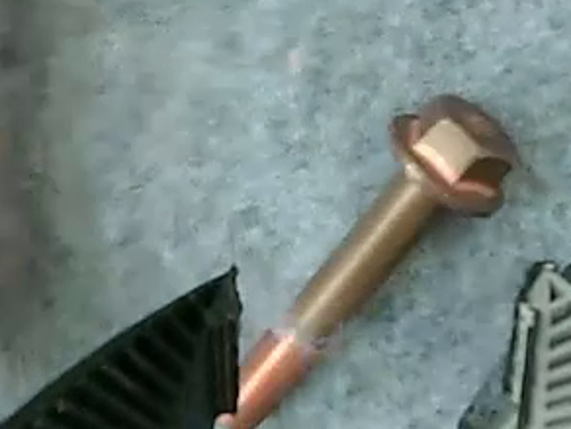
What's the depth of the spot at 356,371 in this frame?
In this image, the depth of the spot at 356,371 is roughly 6.3 in.
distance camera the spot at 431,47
The spot at 431,47 has a depth from the camera of 5.3 in.
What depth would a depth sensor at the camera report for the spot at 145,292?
The distance between the lens and the spot at 145,292 is 6.5 in.
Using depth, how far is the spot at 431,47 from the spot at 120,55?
The 3D distance between the spot at 431,47 and the spot at 120,55 comes to 2.1 in.
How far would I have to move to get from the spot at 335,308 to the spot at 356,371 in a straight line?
Measured point to point, the spot at 335,308 and the spot at 356,371 are 0.7 in apart.
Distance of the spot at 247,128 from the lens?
Looking through the camera, the spot at 247,128 is about 5.8 in away.
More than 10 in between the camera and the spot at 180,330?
no
